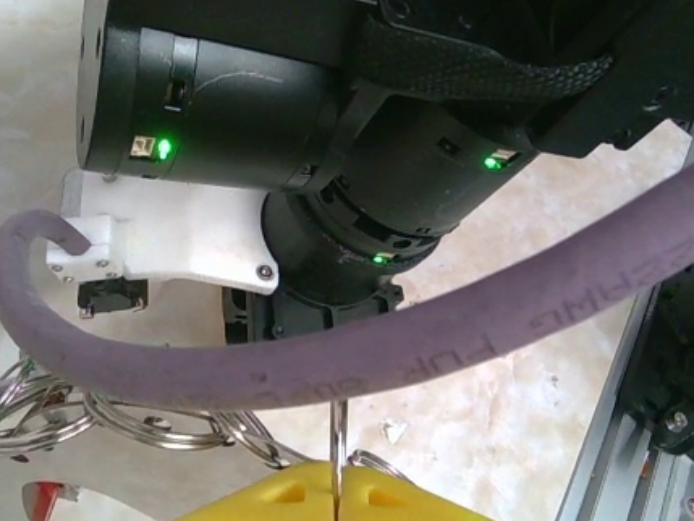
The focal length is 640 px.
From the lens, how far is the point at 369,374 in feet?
0.20

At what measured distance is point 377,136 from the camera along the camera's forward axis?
6.77 inches

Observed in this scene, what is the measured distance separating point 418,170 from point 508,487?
0.776 feet

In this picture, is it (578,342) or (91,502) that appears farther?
(578,342)

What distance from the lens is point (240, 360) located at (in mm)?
67

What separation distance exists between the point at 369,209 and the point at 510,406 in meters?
0.23

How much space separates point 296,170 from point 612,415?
32.6 cm

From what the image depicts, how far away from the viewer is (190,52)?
0.13 m

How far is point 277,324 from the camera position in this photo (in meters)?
0.23

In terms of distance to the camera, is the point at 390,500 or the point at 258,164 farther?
the point at 258,164

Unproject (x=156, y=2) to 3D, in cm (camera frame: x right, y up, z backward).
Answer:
(-3.6, 4.8, -11.8)

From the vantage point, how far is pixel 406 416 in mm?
343

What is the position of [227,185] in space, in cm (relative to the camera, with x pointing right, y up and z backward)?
(-3.0, 1.9, -15.8)

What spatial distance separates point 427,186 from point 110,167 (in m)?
0.08

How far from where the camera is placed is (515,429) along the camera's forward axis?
0.37m

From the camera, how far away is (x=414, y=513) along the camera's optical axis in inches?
2.97

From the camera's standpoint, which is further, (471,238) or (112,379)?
(471,238)
